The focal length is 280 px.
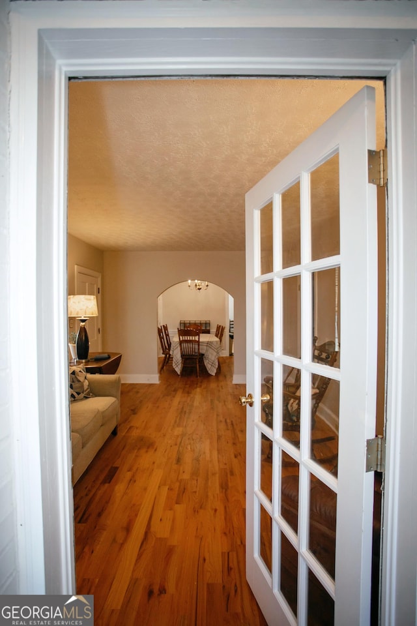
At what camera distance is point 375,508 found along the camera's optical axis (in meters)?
1.33

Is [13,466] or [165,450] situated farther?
[165,450]

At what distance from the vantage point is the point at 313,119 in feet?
5.35

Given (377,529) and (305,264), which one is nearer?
(305,264)

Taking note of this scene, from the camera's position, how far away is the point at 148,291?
567 centimetres

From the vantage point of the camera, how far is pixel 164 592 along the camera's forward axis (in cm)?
141

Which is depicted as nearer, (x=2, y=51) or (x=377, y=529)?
(x=2, y=51)

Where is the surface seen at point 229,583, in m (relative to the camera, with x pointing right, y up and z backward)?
(0.11, -1.40, -1.46)

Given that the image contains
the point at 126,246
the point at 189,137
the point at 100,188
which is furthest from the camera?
the point at 126,246

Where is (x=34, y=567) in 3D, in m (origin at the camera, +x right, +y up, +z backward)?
(-0.43, -0.63, -0.70)

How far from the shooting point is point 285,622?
1.09 metres

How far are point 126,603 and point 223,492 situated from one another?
3.32 ft

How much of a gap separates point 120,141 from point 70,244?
8.99 ft

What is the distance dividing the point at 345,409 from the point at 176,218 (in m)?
3.18

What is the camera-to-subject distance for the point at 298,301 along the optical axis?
105cm

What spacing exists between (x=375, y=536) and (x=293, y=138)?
217 cm

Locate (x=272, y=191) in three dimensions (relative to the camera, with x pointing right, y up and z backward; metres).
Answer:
(0.27, 0.51, -1.18)

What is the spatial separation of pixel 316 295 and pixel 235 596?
5.06 ft

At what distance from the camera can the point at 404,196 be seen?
0.72m

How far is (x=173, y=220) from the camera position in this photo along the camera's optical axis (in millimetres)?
3584

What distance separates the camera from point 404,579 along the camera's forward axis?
29.0 inches

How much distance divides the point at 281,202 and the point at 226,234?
3.22 meters

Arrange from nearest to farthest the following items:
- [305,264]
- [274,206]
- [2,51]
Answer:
[2,51]
[305,264]
[274,206]
